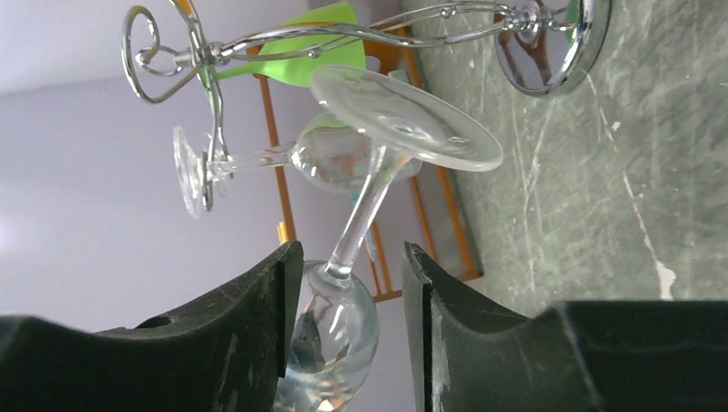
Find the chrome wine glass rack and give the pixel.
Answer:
(204, 53)

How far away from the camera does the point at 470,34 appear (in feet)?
1.252

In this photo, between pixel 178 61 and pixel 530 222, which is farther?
pixel 530 222

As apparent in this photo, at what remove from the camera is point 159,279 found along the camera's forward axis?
76.5 cm

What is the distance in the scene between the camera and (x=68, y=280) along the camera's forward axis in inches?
29.50

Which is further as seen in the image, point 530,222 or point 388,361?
point 388,361

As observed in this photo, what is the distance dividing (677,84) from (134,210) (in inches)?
33.83

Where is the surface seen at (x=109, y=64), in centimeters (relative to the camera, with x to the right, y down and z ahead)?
(-52.0, -28.9, 79.4)

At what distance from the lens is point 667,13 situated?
0.258 metres

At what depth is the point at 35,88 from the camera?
80.8 centimetres

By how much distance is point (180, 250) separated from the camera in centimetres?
77.9

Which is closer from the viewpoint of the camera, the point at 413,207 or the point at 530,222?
the point at 530,222

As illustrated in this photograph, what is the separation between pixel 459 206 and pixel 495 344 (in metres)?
0.633

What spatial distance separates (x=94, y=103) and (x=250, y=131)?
1.083 ft

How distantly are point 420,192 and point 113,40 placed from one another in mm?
668

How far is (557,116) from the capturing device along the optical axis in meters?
0.384

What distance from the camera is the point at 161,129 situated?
82.2cm

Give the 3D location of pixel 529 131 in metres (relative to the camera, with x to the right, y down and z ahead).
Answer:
(0.186, -0.084, 0.436)
